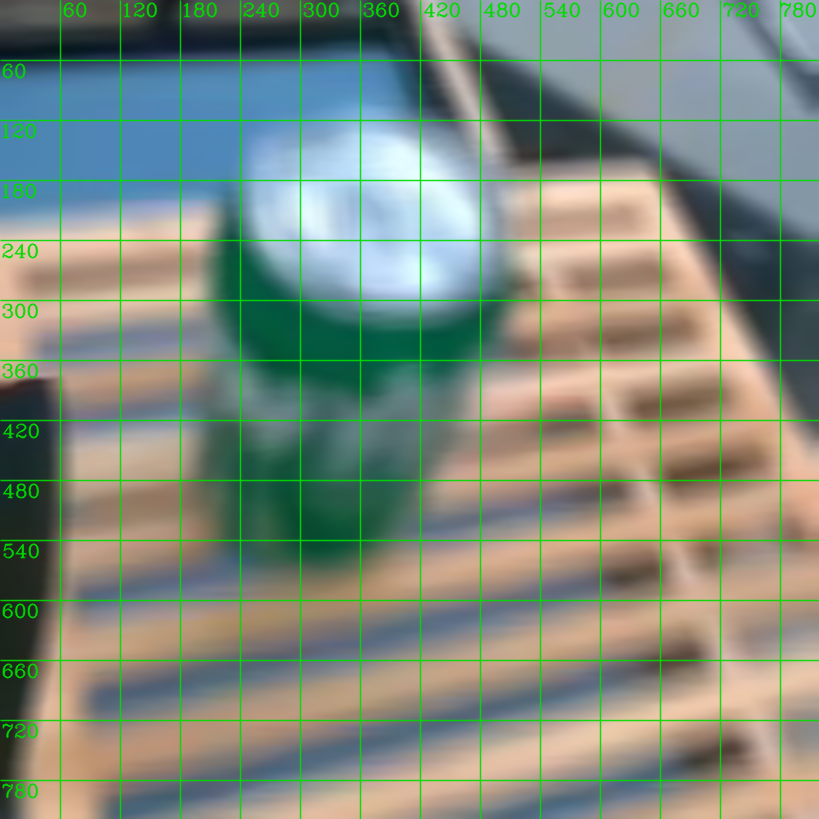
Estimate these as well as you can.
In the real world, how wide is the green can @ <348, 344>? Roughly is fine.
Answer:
6 cm.
